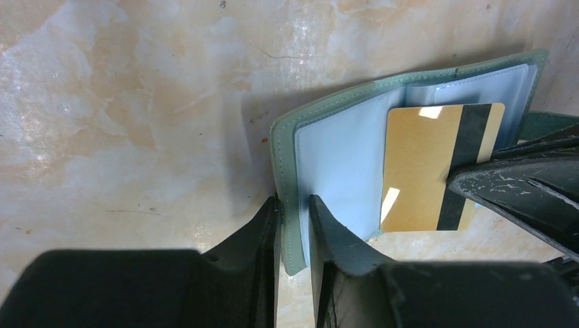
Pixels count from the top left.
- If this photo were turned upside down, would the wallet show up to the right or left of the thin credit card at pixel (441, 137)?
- Right
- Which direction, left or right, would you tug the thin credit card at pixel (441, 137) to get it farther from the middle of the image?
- Right
